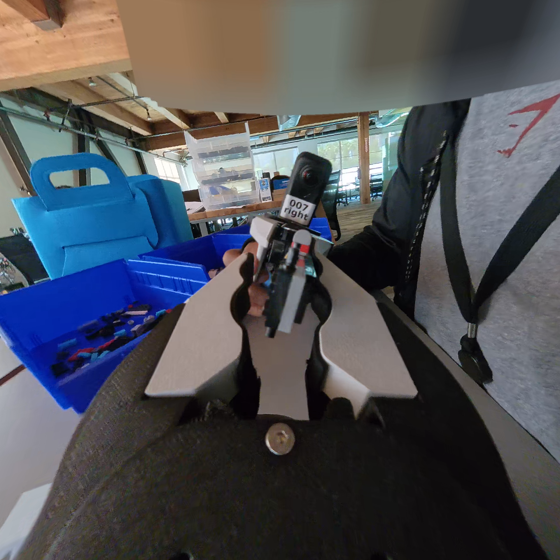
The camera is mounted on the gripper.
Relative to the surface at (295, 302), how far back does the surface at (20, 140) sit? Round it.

3.8 metres

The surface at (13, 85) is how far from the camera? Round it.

3.1 metres

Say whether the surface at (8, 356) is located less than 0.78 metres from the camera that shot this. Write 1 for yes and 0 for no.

1

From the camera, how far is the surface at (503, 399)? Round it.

0.2 metres

